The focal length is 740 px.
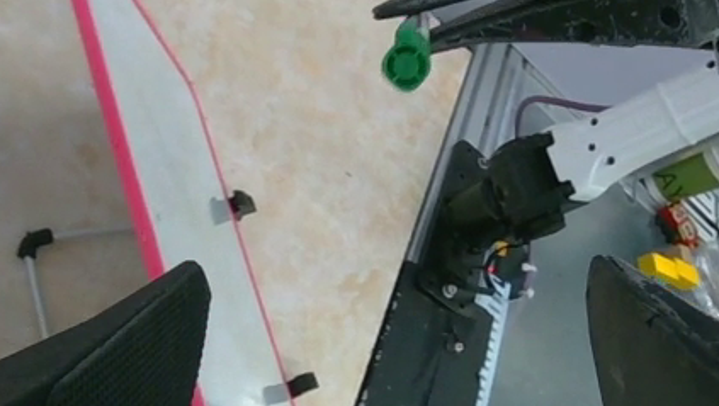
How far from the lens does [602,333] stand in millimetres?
133

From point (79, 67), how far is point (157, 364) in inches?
19.33

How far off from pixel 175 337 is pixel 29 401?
0.150 ft

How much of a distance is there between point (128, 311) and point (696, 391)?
0.261 ft

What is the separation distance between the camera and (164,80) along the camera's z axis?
0.449 m

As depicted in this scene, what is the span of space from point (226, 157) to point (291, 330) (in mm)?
151

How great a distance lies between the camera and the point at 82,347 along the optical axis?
9.8 cm

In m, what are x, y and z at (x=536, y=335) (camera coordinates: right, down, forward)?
(0.185, 0.138, 0.765)

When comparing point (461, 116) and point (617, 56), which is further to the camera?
point (617, 56)

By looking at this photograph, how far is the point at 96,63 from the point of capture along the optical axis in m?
0.292

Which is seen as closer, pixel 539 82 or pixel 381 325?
pixel 381 325

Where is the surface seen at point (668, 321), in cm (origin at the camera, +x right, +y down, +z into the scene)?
(4.4, 1.7, 10.3)

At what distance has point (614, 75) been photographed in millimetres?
938

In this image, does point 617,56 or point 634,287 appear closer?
point 634,287

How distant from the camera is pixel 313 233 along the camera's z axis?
0.638 metres

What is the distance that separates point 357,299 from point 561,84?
19.49 inches

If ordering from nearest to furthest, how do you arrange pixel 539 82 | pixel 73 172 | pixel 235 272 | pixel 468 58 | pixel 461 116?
1. pixel 235 272
2. pixel 73 172
3. pixel 461 116
4. pixel 468 58
5. pixel 539 82

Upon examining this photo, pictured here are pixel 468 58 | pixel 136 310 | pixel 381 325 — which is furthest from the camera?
pixel 468 58

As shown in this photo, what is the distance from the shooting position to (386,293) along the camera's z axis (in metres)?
0.663

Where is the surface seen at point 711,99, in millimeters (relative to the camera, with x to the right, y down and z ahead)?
(282, -83, 571)

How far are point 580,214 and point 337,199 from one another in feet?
1.235

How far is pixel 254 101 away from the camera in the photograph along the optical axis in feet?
2.133

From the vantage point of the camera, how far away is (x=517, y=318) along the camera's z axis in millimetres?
756
